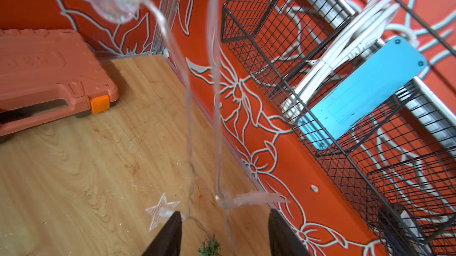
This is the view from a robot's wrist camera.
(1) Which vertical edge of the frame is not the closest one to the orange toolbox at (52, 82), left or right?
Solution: right
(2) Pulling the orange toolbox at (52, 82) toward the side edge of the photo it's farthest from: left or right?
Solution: right
